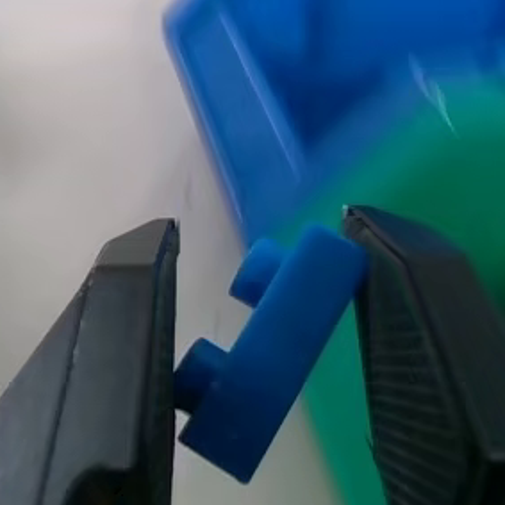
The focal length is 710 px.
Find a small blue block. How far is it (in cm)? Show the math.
Position in the image: (240, 391)
Endpoints: (197, 452), (325, 229)
Size in pixels = √((325 - 197)² + (452 - 229)²) = 257 px
Real size ≈ 3.1 cm
Distance = focal length · real size / size in pixels = 710 · 3.1 / 257 = 8.6 cm
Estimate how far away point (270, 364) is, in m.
0.085
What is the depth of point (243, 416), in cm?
8.4
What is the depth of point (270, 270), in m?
0.093
